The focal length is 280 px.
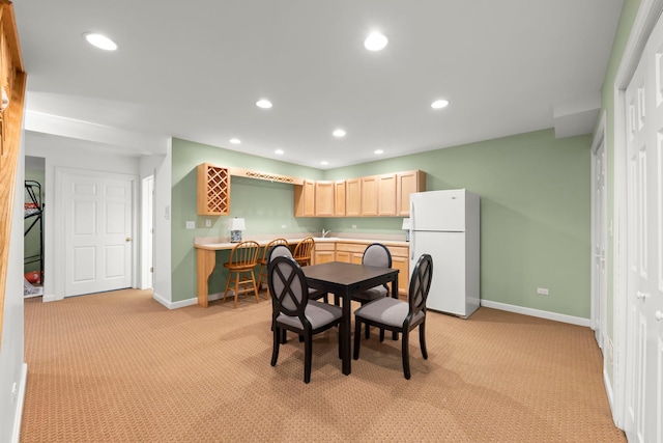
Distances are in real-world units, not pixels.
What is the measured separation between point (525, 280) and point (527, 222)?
0.79 m

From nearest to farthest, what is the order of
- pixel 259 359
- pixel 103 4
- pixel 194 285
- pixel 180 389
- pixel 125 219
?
pixel 103 4 < pixel 180 389 < pixel 259 359 < pixel 194 285 < pixel 125 219

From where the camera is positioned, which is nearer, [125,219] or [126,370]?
[126,370]

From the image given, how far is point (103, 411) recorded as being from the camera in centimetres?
188

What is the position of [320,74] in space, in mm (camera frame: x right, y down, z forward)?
(-92, -1249, 2373)

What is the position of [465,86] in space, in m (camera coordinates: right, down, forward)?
(1.23, -1.24, 2.57)

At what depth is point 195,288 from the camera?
4332 mm

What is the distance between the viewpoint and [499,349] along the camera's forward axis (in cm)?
280

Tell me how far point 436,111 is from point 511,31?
1300mm

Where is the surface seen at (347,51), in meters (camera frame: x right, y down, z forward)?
(0.12, -1.25, 2.05)

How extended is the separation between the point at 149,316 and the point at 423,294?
3.49 metres

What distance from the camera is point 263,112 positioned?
3197 millimetres

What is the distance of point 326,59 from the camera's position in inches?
85.1

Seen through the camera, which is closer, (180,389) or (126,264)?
(180,389)

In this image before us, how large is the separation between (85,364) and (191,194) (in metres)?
2.49

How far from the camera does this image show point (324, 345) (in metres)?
2.86

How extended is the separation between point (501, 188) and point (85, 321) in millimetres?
5824

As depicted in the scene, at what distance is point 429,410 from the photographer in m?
1.90

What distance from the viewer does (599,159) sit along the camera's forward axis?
3062 millimetres

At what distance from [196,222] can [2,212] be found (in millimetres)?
3368

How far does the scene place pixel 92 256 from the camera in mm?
4766

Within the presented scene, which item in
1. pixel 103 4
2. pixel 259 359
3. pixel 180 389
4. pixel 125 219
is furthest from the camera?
pixel 125 219

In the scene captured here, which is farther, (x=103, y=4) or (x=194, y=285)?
(x=194, y=285)
